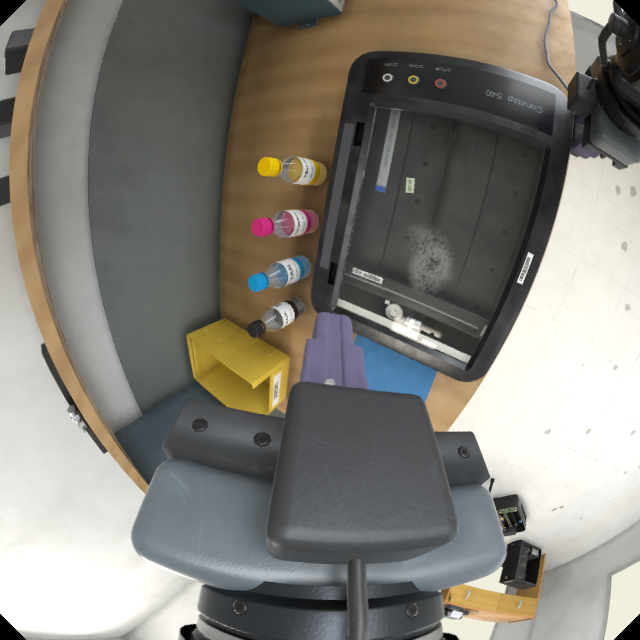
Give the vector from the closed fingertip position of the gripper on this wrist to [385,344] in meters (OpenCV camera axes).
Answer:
(0.093, 0.029, 0.229)

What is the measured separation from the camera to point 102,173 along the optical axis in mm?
280

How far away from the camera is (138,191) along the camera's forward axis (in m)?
0.357

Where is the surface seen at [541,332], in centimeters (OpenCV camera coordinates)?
(99.5, 5.6, 88.1)

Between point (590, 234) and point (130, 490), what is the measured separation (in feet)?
6.352

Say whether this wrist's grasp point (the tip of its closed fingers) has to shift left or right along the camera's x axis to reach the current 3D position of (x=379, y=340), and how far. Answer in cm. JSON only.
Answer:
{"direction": "right", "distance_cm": 8.4}

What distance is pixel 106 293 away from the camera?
1.249 feet

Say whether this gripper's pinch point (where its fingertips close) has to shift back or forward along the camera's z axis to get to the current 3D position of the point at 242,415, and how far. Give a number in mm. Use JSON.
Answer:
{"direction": "back", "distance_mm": 89}

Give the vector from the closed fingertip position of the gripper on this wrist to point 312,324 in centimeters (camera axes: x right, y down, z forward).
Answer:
(-2.1, 0.1, 35.6)

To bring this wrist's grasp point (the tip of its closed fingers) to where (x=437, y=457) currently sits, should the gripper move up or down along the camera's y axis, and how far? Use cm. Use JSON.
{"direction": "down", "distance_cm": 1.8}

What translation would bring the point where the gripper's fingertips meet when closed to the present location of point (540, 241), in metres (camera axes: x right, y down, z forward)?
(0.250, -0.099, 0.061)

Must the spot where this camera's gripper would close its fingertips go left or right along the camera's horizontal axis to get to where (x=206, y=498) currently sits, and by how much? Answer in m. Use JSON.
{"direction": "left", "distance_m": 0.031}

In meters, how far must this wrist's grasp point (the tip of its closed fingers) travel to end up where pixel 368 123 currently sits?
0.299

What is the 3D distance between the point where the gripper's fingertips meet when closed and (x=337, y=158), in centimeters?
28.2

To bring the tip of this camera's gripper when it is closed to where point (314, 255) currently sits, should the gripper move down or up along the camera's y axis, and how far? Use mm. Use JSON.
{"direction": "up", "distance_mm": 122}

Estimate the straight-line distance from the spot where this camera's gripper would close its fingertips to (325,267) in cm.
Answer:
25.2

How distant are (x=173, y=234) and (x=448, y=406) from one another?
63.3 cm

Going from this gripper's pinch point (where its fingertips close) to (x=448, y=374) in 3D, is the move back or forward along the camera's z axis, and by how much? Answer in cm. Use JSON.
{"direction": "forward", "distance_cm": 18.8}

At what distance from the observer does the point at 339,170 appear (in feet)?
1.055

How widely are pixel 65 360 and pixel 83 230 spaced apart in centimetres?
25.1
